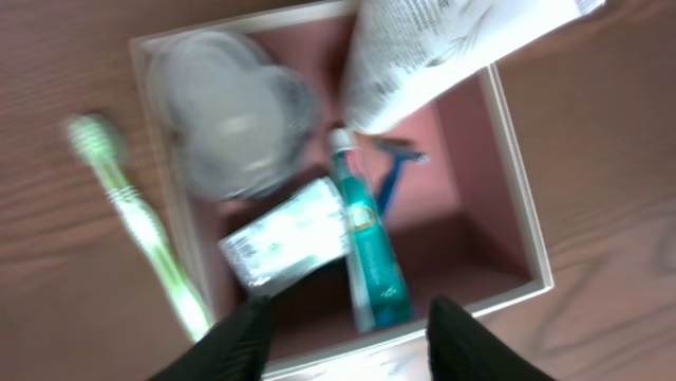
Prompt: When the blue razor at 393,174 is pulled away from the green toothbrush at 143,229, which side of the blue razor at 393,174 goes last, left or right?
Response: left

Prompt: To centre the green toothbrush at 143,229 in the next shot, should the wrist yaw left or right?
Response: left

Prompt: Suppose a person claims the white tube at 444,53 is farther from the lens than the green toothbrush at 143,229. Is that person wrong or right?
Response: wrong

